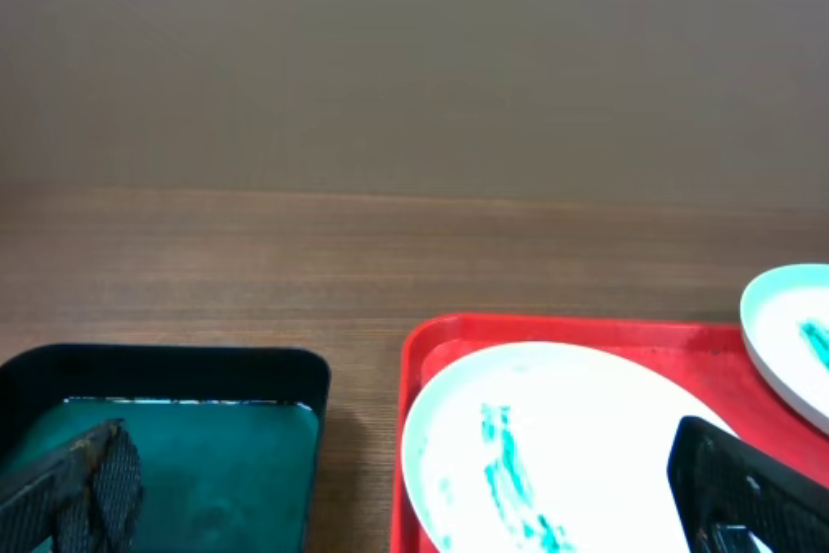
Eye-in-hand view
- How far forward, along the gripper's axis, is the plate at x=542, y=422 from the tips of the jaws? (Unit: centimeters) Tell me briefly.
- Approx. 17.3 centimeters.
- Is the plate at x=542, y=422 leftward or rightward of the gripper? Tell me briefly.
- Should be right.
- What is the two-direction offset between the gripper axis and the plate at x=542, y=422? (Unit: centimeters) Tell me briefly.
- Shift 8.2 centimeters to the right and 15.6 centimeters down.
